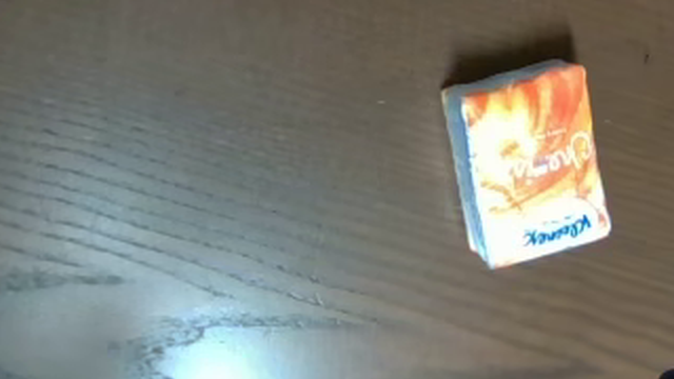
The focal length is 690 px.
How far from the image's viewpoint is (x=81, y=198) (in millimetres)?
273

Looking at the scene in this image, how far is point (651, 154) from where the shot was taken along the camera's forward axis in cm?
30.6

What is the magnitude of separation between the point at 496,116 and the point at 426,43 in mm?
43

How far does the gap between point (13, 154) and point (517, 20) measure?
0.210m

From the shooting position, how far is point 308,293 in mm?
299

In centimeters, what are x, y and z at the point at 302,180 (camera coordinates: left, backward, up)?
(1.5, -28.5, 0.4)

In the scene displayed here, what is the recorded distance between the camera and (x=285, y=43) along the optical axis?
0.270 metres

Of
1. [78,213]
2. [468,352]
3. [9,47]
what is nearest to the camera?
[9,47]

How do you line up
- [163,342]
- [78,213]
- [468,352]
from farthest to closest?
[468,352] > [163,342] > [78,213]

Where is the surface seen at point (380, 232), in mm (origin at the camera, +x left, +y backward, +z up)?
(-18, -297, -18)

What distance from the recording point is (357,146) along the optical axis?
0.936ft

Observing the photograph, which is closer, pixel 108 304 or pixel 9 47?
pixel 9 47

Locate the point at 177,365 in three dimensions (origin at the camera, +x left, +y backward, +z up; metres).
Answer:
(0.070, -0.298, -0.076)

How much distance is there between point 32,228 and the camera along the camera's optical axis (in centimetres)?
27.3

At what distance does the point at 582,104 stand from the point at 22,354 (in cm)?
25.1

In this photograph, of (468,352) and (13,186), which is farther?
(468,352)

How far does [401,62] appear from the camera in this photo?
279mm

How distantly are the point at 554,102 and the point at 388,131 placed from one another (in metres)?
0.066

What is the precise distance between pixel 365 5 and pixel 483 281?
0.132 metres

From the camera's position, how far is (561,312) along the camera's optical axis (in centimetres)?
32.0

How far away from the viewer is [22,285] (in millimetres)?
279

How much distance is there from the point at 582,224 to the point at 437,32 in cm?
9.7

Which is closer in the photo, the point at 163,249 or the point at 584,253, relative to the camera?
the point at 163,249
